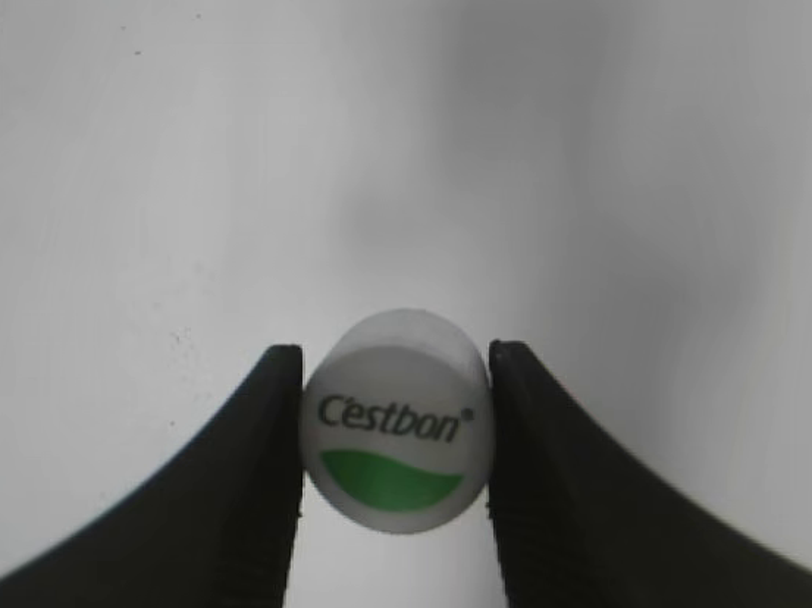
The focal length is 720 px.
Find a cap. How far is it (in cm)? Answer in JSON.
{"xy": [395, 439], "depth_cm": 11.1}
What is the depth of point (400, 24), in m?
0.197
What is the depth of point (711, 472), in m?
0.219
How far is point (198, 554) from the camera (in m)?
0.066
